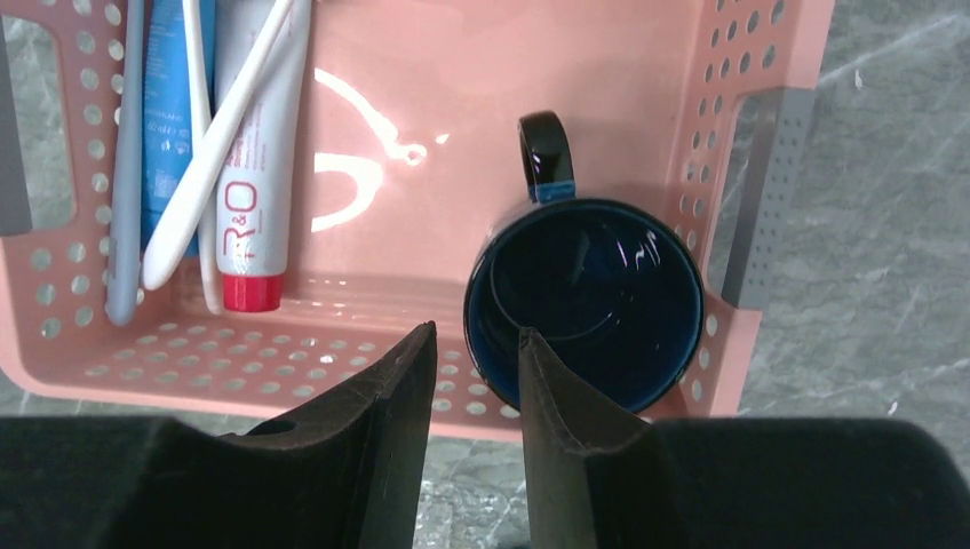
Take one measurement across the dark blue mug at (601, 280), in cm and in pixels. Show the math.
Real span ≈ 8.4 cm
Edges: (486, 245), (702, 312)
Span in the image = √((702 − 486)² + (312 − 245)²) = 226 px
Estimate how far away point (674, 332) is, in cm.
19.6
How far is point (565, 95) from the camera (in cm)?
24.4
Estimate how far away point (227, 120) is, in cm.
22.1
